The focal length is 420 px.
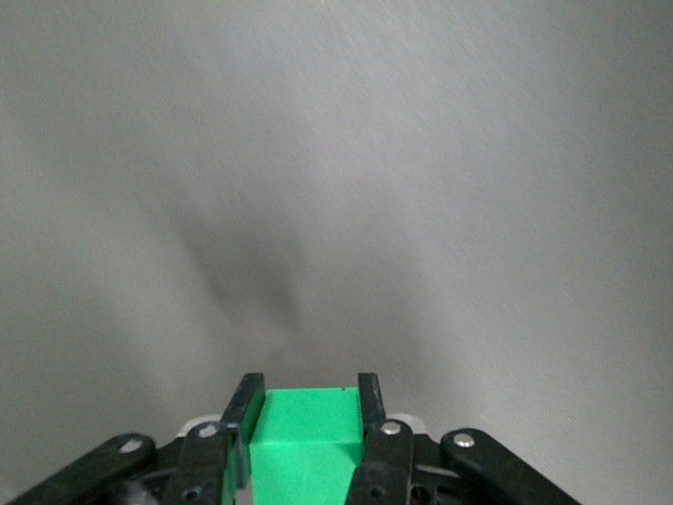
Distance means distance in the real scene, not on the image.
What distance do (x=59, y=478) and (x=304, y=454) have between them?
0.061 meters

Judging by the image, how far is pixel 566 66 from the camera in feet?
0.637

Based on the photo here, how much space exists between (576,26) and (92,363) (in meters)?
0.298

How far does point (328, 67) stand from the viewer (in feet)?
0.652

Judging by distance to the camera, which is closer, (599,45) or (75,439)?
(599,45)

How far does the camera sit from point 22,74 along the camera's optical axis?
0.675 ft

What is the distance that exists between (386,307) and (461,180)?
0.074m

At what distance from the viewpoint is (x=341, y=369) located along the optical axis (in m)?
0.226

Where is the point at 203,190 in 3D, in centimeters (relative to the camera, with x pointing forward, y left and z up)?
(21.2, 6.7, 3.1)

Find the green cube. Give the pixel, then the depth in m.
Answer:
(304, 423), 0.130 m

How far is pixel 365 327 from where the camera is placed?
221 millimetres

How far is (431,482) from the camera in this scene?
0.105 m

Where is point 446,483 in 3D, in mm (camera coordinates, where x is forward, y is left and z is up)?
(104, -28, -58)

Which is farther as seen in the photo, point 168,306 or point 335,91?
point 168,306

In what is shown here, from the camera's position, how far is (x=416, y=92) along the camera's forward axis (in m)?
0.199

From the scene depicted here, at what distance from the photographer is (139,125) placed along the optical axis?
0.681ft

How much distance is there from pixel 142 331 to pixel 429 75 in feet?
0.647
